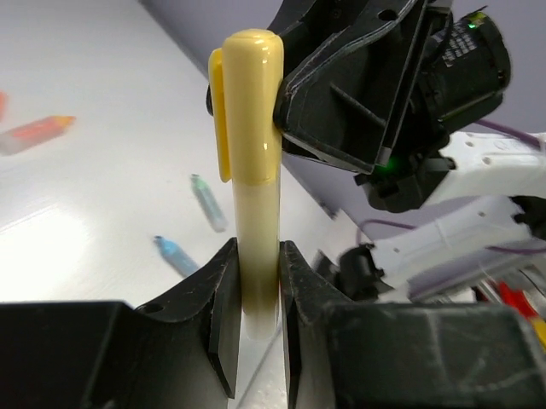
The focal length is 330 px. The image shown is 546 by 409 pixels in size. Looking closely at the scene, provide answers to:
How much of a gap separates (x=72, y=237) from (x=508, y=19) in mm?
724

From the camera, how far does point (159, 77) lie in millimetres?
639

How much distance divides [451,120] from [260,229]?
19.4cm

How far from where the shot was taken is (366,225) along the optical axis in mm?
829

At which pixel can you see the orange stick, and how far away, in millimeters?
(38, 130), 413 millimeters

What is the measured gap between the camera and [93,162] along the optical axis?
1.469 feet

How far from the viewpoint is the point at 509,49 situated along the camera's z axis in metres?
0.561

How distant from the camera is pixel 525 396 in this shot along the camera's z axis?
2.9 centimetres

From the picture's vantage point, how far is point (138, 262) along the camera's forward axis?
1.365ft

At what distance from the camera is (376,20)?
0.435ft

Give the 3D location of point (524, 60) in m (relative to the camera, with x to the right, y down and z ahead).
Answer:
(0.422, -0.252, 0.561)

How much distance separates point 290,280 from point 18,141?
1.443 ft

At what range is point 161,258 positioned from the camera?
17.36 inches

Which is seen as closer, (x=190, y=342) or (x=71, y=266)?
(x=190, y=342)

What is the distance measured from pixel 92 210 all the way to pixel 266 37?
1.287ft

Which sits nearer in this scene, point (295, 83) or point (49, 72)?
point (295, 83)

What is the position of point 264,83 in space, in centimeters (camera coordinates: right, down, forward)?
(-0.3, -3.6, 9.6)

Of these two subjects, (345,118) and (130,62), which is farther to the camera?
(130,62)
